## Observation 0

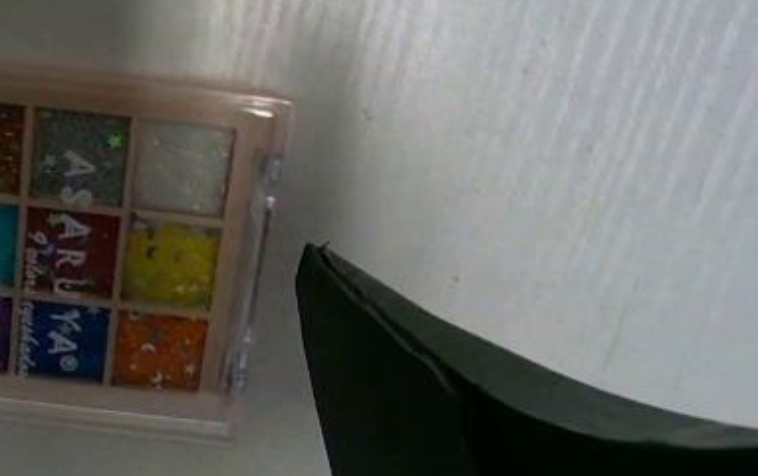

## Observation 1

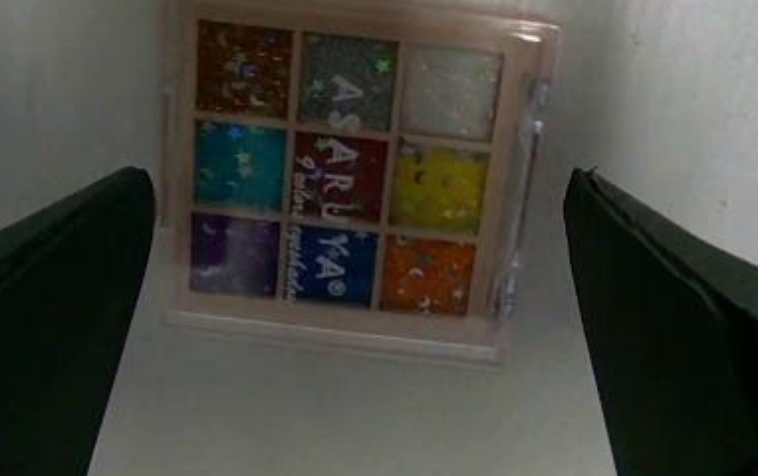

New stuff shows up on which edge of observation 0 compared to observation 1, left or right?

right

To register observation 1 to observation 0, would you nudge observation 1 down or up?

down

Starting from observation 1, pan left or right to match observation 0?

right

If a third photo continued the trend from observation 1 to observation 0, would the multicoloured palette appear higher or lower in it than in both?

lower

